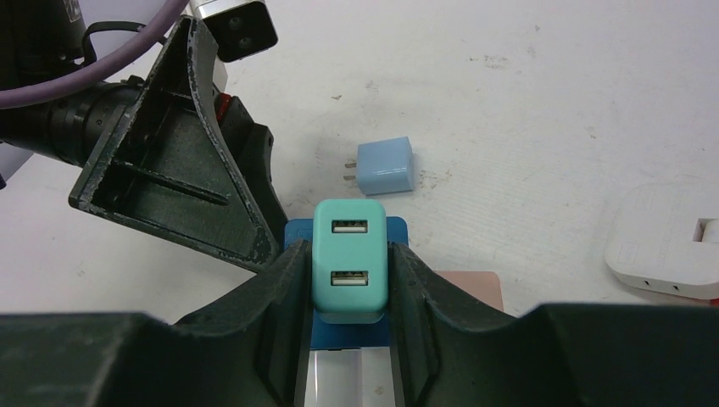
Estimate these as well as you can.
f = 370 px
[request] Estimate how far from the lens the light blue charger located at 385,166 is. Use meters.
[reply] 0.290 m
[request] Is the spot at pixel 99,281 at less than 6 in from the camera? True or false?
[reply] false
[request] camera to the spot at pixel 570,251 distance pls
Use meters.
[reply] 0.240 m
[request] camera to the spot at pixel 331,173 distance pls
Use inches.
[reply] 13.4 in
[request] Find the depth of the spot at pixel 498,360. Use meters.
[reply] 0.045 m
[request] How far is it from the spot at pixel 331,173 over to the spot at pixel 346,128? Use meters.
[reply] 0.053 m
